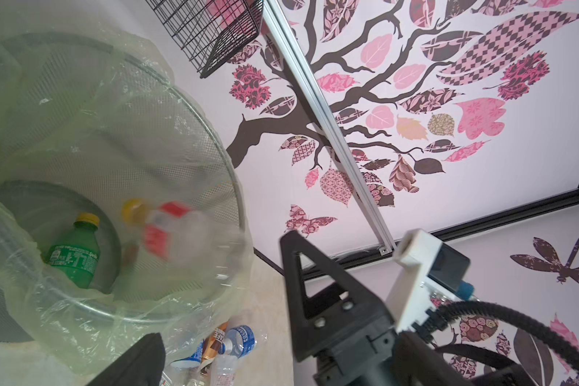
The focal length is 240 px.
On the horizontal axis of the image, the gripper is positioned relative to the yellow cap at column 87, row 217 on the right.
In image terms, to be aligned with the gripper, the green-and-white label at column 67, row 256 must travel to the right.
